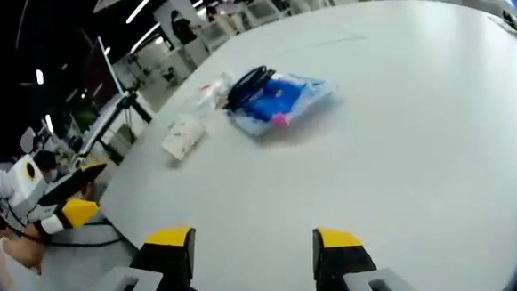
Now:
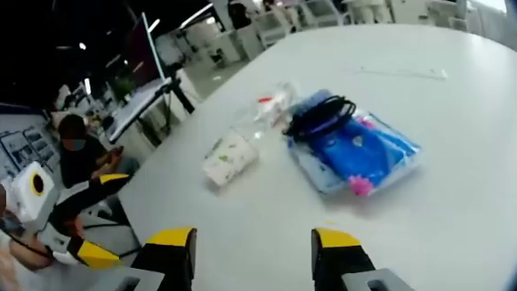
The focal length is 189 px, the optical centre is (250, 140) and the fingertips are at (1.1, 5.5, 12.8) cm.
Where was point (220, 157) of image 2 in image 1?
[175, 134]
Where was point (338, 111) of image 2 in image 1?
[260, 77]
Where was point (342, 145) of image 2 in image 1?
[266, 99]
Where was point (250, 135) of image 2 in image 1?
[197, 117]
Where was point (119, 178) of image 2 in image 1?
[96, 165]
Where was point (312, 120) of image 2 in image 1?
[242, 90]
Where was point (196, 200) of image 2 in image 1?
[160, 179]
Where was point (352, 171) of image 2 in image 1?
[274, 112]
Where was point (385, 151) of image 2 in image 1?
[299, 92]
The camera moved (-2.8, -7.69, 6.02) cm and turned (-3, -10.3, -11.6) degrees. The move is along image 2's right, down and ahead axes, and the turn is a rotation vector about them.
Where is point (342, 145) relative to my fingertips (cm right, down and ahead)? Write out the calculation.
Match in image 1: (266, 99)
Lens distortion: small
Corrected for the turn = (266, 99) rotated by (3, 10.3, 11.6) degrees = (311, 95)
Disparity in y = 95 − 145 = -50 px
Pixels from centre = 95 − 140 = -45 px
Depth = (focal length × move down − pixels from centre × move ahead) ÷ disparity = (189 × (-7.69) − (-45) × 6.02) ÷ (-50) = (-1453.41 − (-270.9)) ÷ (-50) = -1182.51 ÷ (-50) = 23.7 cm
Right of the camera ≈ 12.6 cm
Down from the camera ≈ 0.6 cm
Offset = (right, down, depth) − fingertips = (12.6, 0.6, 23.7) − (1.1, 5.5, 12.8) = (11.5, -4.9, 10.9) cm
Is that point where the fingertips would close? no
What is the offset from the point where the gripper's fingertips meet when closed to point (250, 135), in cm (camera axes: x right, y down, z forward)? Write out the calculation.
Match in image 1: (197, 117)
Lens distortion: small
Corrected for the turn = (197, 117) rotated by (3, 10.3, 11.6) degrees = (238, 101)
Disparity in y = 101 − 135 = -34 px
Pixels from centre = 101 − 140 = -39 px
Depth = (focal length × move down − pixels from centre × move ahead) ÷ disparity = (189 × (-7.69) − (-39) × 6.02) ÷ (-34) = (-1453.41 − (-234.78)) ÷ (-34) = -1218.63 ÷ (-34) = 35.8 cm
Right of the camera = (x − centre x) × depth ÷ focal length = (250 − 250) × 35.8 ÷ 189 = 0.0 cm
Down from the camera = (y − centre y) × depth ÷ focal length = (135 − 140) × 35.8 ÷ 189 = -0.9 cm
Offset = (right, down, depth) − fingertips = (0.0, -0.9, 35.8) − (1.1, 5.5, 12.8) = (-1.1, -6.4, 23.0) cm
Is that point where the fingertips would close? no
